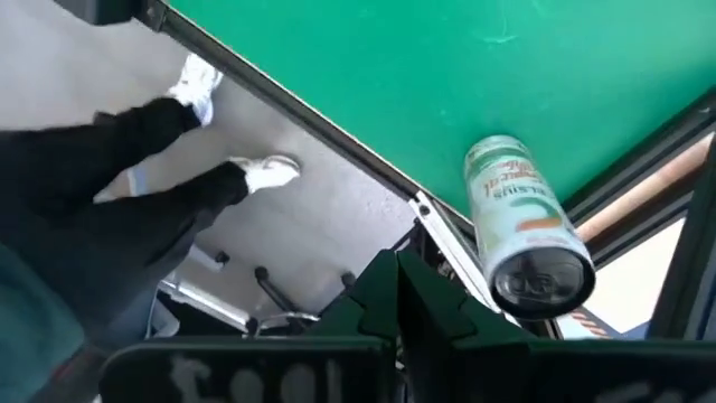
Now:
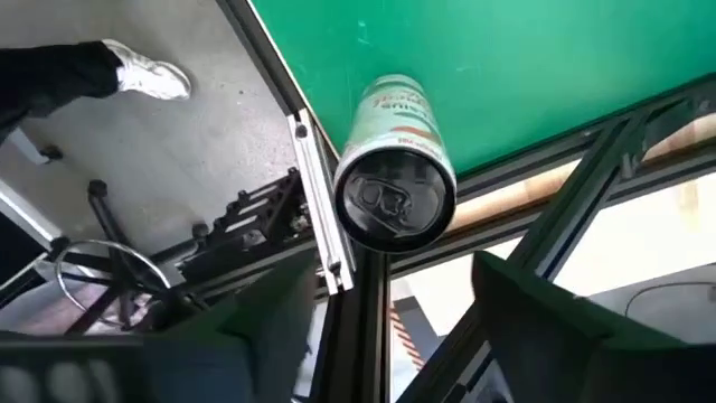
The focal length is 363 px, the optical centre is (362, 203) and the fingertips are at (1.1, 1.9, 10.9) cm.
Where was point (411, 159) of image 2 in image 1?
[543, 252]
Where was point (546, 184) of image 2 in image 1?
[681, 164]
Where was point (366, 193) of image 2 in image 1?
[514, 284]
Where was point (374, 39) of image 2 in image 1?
[457, 119]
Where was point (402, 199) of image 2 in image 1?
[547, 282]
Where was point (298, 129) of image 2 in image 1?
[420, 208]
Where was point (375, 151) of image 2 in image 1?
[510, 257]
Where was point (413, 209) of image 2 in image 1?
[558, 283]
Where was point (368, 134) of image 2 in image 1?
[497, 238]
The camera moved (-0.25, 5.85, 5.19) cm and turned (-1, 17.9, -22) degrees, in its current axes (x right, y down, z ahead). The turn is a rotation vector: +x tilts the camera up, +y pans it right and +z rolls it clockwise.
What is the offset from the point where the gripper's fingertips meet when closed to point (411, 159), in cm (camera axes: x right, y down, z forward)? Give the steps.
Match in image 1: (543, 252)
Lens distortion: small
With the camera's turn undone = (543, 252) rotated by (1, -17.9, 22) degrees = (392, 280)
Disparity in y = 280 - 159 = 121 px
Pixels from centre = 280 - 203 = 77 px
Depth = (focal length * move down - pixels from centre * move ahead) / disparity = (363 * 5.85 - 77 * 5.19) / 121 = (2123.55 - 399.63) / 121 = 1723.92 / 121 = 14.2 cm
Right of the camera = (x - centre x) * depth / focal length = (411 - 362) * 14.2 / 363 = 1.9 cm
Down from the camera = (y - centre y) * depth / focal length = (159 - 203) * 14.2 / 363 = -1.7 cm
From the fingertips = (right, down, depth) - fingertips = (1.9, -1.7, 14.2) - (1.1, 1.9, 10.9) = (0.8, -3.6, 3.3) cm
Between the fingers? no
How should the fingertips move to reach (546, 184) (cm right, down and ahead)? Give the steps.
Match in image 1: (681, 164)
Lens distortion: small
With the camera's turn undone = (681, 164) rotated by (1, -17.9, 22) degrees = (515, 246)
Disparity in y = 246 - 184 = 62 px
Pixels from centre = 246 - 203 = 43 px
Depth = (focal length * move down - pixels from centre * move ahead) / disparity = (363 * 5.85 - 43 * 5.19) / 62 = (2123.55 - 223.17) / 62 = 1900.38 / 62 = 30.7 cm
Right of the camera: about 15.8 cm
Down from the camera: about -1.7 cm
From the fingertips = (right, down, depth) - fingertips = (15.8, -1.7, 30.7) - (1.1, 1.9, 10.9) = (14.7, -3.6, 19.8) cm
Between the fingers? no
